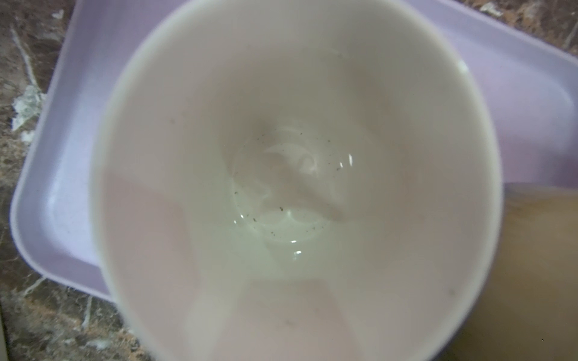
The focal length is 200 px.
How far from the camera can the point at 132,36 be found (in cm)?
12.2

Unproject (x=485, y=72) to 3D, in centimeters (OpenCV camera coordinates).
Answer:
(12.6, -6.4, 12.8)

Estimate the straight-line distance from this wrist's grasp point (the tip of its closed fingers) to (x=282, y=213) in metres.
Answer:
0.041

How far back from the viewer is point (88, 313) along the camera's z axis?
13.2cm

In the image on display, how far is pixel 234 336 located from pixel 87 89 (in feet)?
0.505

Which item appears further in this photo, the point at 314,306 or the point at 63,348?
the point at 63,348

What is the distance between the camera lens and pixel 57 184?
124 mm

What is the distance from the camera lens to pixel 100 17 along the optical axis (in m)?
0.119

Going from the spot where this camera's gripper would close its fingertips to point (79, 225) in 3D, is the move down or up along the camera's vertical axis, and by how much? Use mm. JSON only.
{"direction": "up", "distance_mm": 24}

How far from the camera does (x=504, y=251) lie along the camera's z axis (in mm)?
60

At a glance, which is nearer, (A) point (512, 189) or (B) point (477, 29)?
(A) point (512, 189)

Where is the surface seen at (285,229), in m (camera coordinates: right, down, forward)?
(-0.001, 0.027, 0.120)

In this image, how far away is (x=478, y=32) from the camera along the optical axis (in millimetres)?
122

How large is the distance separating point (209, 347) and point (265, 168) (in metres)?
0.081

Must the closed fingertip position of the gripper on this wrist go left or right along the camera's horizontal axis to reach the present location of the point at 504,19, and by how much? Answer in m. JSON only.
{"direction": "right", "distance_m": 0.142}

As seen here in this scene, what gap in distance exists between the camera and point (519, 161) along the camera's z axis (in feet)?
0.430

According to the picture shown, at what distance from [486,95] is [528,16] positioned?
57mm

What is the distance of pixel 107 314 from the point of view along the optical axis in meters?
0.132

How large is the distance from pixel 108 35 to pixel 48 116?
0.056 metres

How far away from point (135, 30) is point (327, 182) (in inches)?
5.66

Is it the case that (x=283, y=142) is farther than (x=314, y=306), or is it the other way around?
(x=283, y=142)

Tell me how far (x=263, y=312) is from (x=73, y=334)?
153 millimetres

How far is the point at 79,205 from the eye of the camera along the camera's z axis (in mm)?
125

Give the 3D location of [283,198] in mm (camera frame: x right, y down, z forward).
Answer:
(-2, 10, 119)

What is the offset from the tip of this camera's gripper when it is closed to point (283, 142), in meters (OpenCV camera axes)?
(-0.001, -0.071, 0.023)
